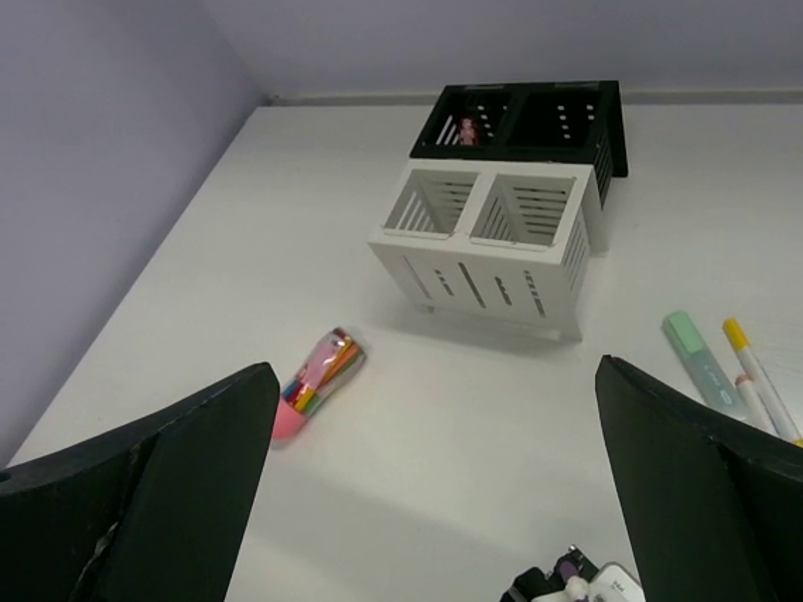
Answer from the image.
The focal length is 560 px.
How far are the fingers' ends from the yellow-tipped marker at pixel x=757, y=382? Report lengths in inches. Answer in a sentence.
The gap between the jaw tips and the yellow-tipped marker at pixel x=757, y=382 is about 16.1 inches.

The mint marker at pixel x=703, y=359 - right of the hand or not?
Yes.

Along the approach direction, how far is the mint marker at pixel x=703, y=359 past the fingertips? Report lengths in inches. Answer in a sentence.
Along the tool axis, the mint marker at pixel x=703, y=359 sits beyond the tool tip by 7.4 inches.

